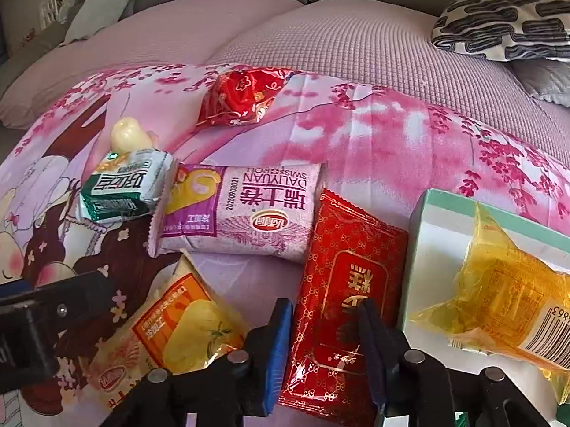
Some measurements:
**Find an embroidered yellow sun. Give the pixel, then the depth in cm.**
no embroidered yellow sun in view

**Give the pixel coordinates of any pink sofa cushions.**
(x=339, y=39)

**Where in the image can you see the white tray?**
(x=432, y=206)

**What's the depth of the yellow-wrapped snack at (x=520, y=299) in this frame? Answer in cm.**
8.4 cm

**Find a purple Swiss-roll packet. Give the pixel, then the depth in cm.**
(x=246, y=211), 13.4 cm

